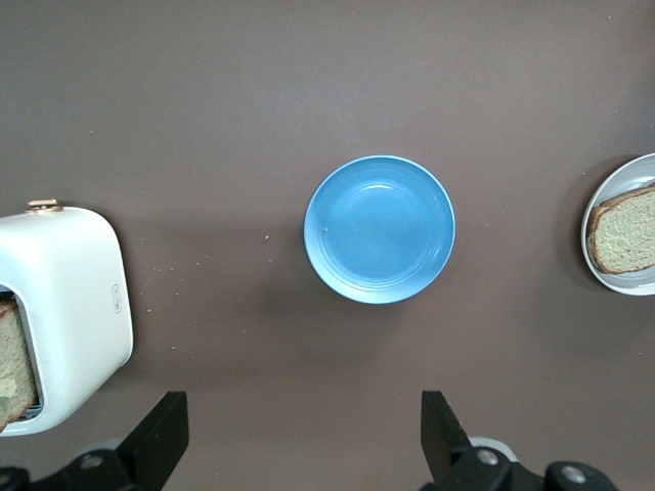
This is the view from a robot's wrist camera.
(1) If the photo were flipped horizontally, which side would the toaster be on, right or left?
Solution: Right
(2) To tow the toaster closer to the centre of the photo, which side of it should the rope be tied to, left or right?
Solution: Right
